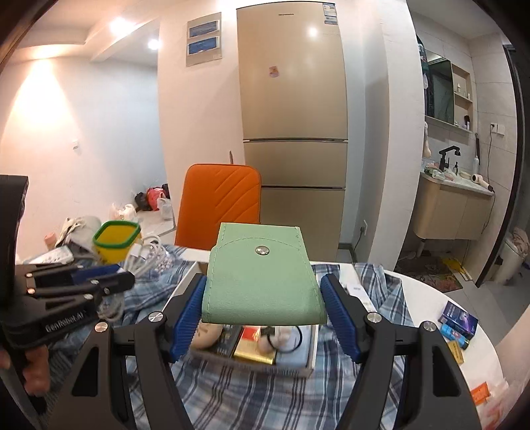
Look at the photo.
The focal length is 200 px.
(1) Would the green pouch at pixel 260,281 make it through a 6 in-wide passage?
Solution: Yes.
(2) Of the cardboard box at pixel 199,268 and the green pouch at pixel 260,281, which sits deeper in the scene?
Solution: The cardboard box is further away.
